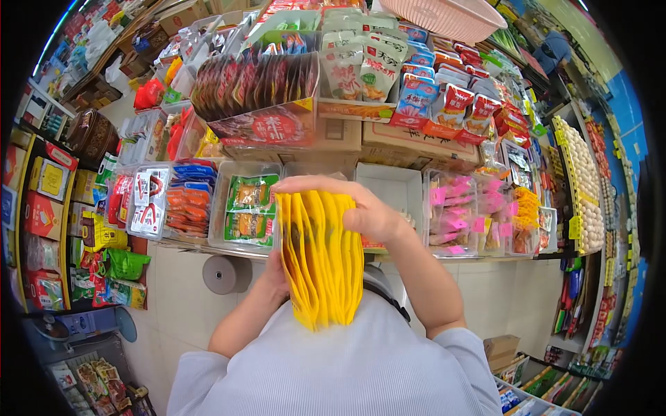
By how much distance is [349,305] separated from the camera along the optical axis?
25.3cm

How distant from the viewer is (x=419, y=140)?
0.39 m

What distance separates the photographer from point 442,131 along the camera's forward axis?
1.194 feet

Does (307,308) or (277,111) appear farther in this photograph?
(277,111)

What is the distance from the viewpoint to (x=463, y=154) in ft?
1.26

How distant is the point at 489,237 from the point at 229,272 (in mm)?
1228

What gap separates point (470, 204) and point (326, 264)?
44.3 centimetres

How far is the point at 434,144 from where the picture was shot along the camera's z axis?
388 mm

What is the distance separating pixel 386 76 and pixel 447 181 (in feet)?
0.98

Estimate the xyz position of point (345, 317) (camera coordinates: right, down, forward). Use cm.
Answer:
(2.2, 14.1, 25.4)

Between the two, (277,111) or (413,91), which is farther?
(413,91)

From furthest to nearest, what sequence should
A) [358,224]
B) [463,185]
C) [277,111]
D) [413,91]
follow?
[463,185], [413,91], [277,111], [358,224]

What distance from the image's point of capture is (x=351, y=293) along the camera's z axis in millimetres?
251

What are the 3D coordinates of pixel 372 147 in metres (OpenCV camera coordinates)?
(0.088, -0.125, 0.406)

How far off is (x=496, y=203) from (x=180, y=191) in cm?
81.3

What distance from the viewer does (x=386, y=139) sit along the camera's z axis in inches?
15.28

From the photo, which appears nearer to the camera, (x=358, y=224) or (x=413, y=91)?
(x=358, y=224)

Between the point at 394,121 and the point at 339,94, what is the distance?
12.3 cm

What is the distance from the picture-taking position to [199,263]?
108.2 centimetres

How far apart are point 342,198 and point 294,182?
53mm

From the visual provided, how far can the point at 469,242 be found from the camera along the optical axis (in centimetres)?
45.6

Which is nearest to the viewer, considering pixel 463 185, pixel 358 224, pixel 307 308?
pixel 358 224

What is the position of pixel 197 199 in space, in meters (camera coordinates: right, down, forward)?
(-0.288, -0.023, 0.405)
